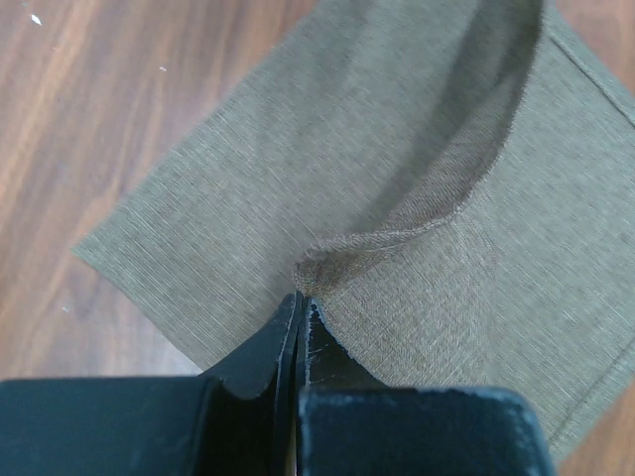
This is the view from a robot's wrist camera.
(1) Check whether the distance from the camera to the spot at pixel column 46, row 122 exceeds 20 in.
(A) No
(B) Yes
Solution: (A) No
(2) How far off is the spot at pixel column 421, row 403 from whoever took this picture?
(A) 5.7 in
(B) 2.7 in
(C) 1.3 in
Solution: (C) 1.3 in
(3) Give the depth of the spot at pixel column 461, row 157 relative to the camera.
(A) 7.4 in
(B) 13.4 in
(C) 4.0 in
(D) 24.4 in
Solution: (A) 7.4 in
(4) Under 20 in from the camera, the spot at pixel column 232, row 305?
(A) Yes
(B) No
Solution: (A) Yes
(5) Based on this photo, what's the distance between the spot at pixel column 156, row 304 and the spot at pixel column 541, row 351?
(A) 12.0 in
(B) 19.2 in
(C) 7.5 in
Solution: (C) 7.5 in
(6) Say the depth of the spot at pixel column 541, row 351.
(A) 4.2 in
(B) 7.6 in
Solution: (B) 7.6 in
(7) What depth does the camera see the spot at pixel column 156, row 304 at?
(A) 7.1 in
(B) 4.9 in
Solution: (A) 7.1 in
